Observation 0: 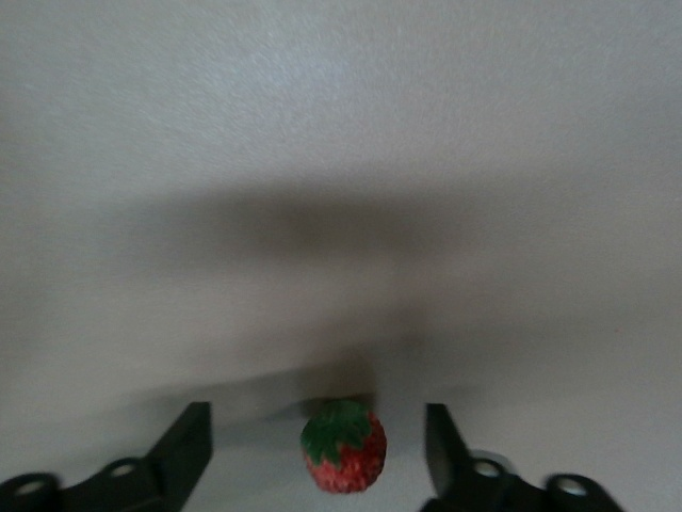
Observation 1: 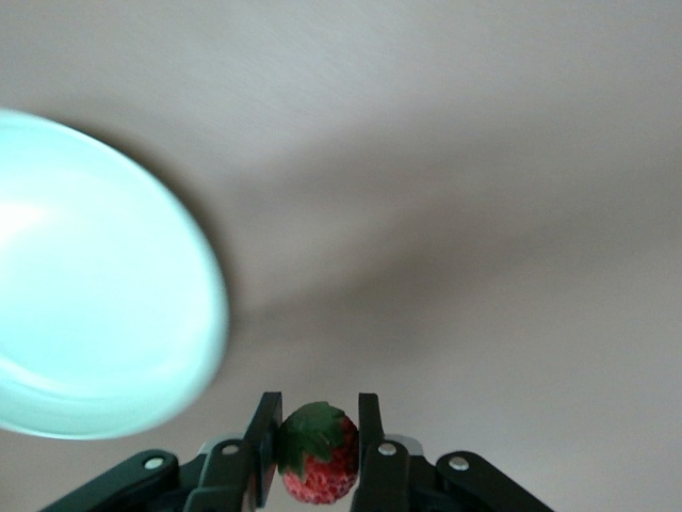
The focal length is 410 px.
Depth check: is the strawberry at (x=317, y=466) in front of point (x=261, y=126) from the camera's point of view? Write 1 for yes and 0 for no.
1
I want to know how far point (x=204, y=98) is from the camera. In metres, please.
0.222 meters
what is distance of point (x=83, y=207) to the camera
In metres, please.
0.236 meters
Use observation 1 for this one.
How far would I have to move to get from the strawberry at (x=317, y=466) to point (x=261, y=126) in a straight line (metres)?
0.173 meters
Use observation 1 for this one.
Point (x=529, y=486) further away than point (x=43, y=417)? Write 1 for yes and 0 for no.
1
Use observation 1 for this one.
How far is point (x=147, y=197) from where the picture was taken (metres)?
0.230 meters
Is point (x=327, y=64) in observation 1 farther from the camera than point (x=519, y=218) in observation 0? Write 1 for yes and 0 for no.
1
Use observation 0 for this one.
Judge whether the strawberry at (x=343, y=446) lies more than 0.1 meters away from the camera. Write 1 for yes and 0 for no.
1
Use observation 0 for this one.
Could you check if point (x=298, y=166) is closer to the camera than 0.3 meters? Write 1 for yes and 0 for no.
1
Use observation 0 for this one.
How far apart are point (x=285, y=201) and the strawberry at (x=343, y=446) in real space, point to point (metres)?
0.085 meters
